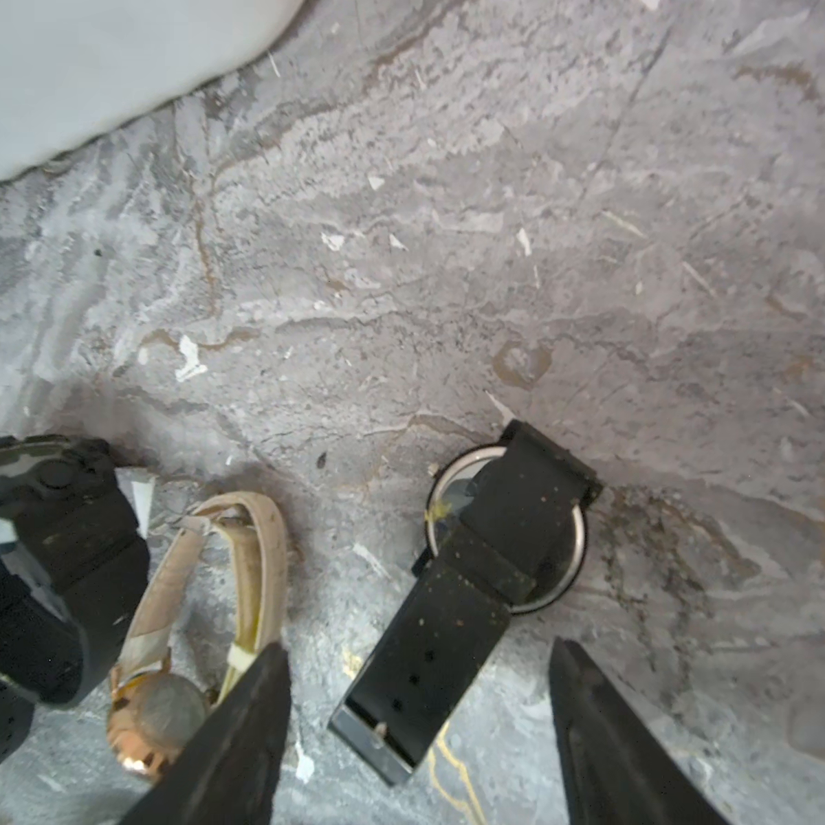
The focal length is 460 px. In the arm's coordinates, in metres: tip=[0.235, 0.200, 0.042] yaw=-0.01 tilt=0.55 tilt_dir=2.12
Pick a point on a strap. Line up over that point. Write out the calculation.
Strap: at (257, 542)
Where the gripper would land: (443, 643)
Offset right in the picture ≈ -0.061 m
Offset up in the picture ≈ 0.012 m
Picture right, in the arm's axes = (cos(yaw), sin(yaw)) = (cos(-0.01), sin(-0.01)) = (1.000, -0.010)
Picture up, in the arm's axes = (-sin(yaw), cos(yaw)) = (0.010, 1.000)
Move = offset right × picture right + offset up × picture up = -0.061 × (1.000, -0.010) + 0.012 × (0.010, 1.000) = (-0.061, 0.013) m
New position = tip + move = (0.235, 0.200) + (-0.061, 0.013) = (0.174, 0.213) m
Length of the move = √((-0.061)² + 0.013²) = 0.062 m
Lined up before moving (within 0.02 m)? 0.062 ≥ 0.02, so no
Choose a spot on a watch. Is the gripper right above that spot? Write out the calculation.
Watch: at (161, 706)
Where the gripper would land: (443, 643)
Offset right in the picture ≈ -0.088 m
Offset up in the picture ≈ -0.033 m
Picture right, in the arm's axes = (cos(yaw), sin(yaw)) = (cos(-0.01), sin(-0.01)) = (1.000, -0.010)
Picture up, in the arm's axes = (-sin(yaw), cos(yaw)) = (0.010, 1.000)
Move = offset right × picture right + offset up × picture up = -0.088 × (1.000, -0.010) + (-0.033) × (0.010, 1.000) = (-0.088, -0.032) m
New position = tip + move = (0.235, 0.200) + (-0.088, -0.032) = (0.147, 0.168) m
Length of the move = √((-0.088)² + (-0.032)²) = 0.094 m
Lined up (within 0.02 m)? 0.094 ≥ 0.02, so no
